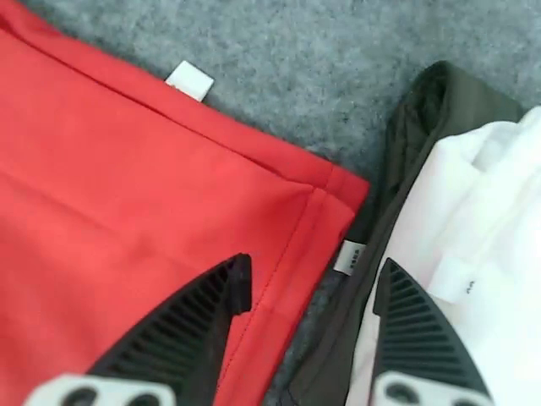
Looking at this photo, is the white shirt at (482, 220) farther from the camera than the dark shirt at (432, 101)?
No
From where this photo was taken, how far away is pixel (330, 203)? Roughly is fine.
0.16 m
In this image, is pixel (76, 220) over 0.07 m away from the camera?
Yes
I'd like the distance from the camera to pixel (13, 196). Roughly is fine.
0.15 m
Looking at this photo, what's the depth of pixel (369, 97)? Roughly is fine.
0.16 m
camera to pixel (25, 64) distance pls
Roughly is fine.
0.14 m
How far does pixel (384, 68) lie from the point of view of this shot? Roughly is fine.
0.16 m
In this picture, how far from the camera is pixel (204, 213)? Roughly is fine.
0.16 m
